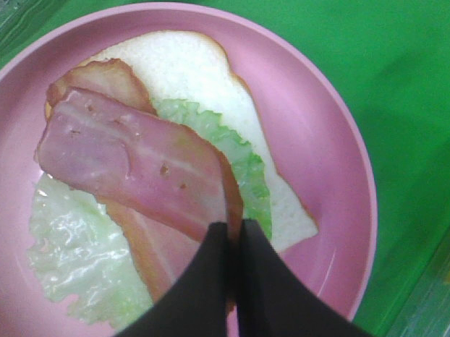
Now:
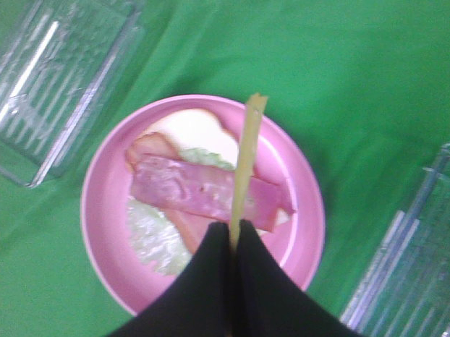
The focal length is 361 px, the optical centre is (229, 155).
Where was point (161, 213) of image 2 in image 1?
[102, 207]
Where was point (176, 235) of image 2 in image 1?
[124, 249]
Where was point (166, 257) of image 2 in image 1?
[97, 288]
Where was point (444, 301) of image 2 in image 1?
out of view
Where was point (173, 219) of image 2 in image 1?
[122, 219]
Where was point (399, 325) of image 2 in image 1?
out of view
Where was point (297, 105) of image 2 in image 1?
[344, 63]
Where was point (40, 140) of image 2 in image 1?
out of view
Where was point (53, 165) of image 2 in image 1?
out of view
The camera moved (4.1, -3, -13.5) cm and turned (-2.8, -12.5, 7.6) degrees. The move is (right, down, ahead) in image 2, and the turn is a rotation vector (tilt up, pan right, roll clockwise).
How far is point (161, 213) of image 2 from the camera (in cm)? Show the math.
Match in image 1: (102, 207)
Lens distortion: small
Without the rotation = (102, 207) rotated by (2.8, 12.5, -7.6) degrees = (192, 197)
Parallax in x = 192 - 161 = 31 px
Pixels from centre = 192 - 229 = -37 px
Depth = (focal length * move right - pixels from centre * move ahead) / parallax = (361 * 4.1 - (-37) * (-13.5)) / 31 = (1480.1 - 499.5) / 31 = 980.6 / 31 = 31.6 cm
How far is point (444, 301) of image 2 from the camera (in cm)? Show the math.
Match in image 1: out of view, so can't triangulate
Depth by eye ≈ 31.1 cm
